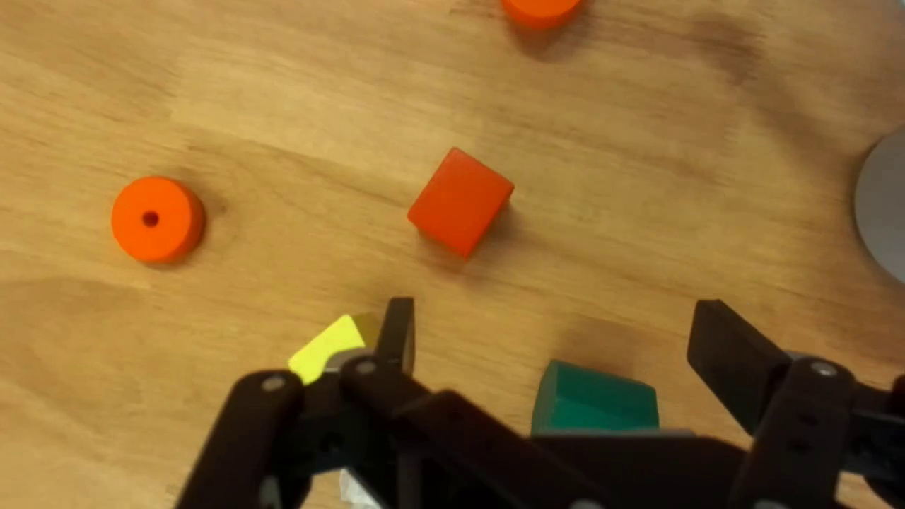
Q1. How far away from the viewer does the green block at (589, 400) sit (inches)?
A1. 7.2 in

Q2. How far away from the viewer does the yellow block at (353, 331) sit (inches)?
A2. 7.4 in

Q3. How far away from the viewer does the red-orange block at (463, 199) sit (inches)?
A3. 7.5 in

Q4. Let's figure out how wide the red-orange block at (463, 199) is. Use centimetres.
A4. 2.7 cm

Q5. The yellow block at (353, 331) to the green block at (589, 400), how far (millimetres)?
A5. 87 mm

